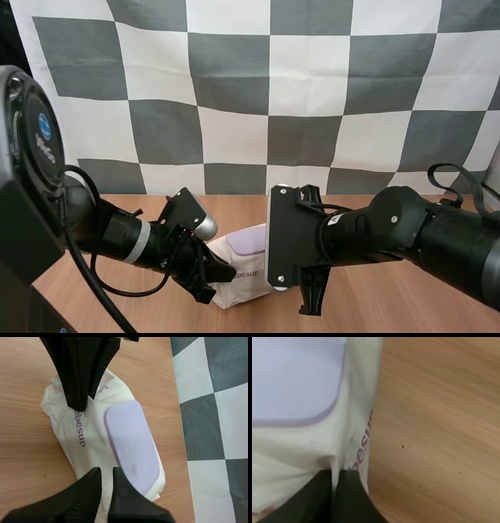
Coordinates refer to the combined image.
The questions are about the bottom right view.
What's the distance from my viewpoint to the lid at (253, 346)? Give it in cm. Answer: Maybe 12.3 cm.
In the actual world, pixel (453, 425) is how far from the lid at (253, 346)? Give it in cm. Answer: 16.3 cm
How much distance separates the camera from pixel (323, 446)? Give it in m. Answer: Looks like 0.109 m.
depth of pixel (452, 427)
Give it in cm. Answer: About 23.6 cm from the camera.
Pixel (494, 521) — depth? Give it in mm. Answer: Looks like 207 mm.
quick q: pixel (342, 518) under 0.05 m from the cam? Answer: no
